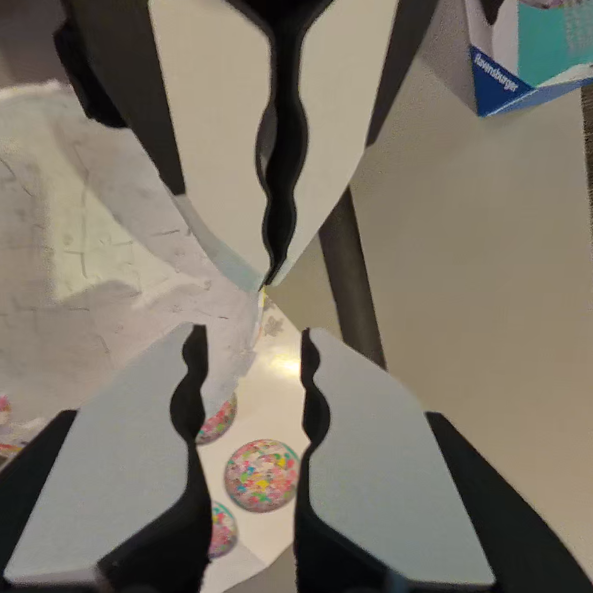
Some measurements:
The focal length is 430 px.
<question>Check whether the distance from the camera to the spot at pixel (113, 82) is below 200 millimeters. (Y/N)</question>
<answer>Y</answer>
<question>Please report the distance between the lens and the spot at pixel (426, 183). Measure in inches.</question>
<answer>It's about 10.9 inches away.</answer>
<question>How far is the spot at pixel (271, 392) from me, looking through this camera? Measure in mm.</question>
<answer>I'd say 234 millimeters.</answer>
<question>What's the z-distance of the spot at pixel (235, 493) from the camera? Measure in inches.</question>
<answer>Somewhere near 8.9 inches.</answer>
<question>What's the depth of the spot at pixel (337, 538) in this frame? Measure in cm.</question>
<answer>About 6.3 centimeters.</answer>
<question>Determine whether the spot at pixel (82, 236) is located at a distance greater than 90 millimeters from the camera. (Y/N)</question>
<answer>Y</answer>
